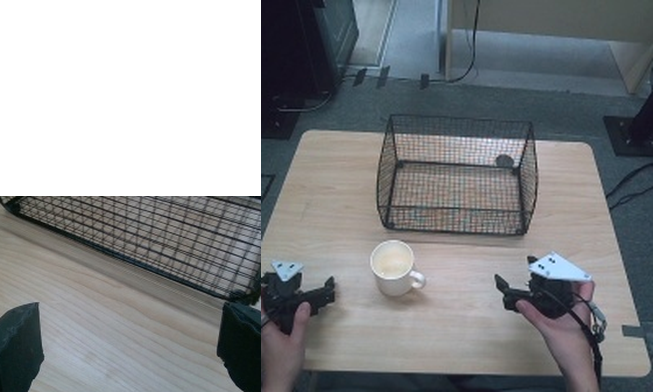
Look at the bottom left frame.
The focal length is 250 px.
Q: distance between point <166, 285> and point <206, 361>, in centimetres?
About 8.4 cm.

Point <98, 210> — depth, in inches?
About 13.1 in.

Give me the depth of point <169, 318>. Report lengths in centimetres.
About 23.1 cm.

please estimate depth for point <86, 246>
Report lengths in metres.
About 0.290 m.

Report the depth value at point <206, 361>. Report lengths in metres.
About 0.207 m.

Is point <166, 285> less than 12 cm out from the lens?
No.

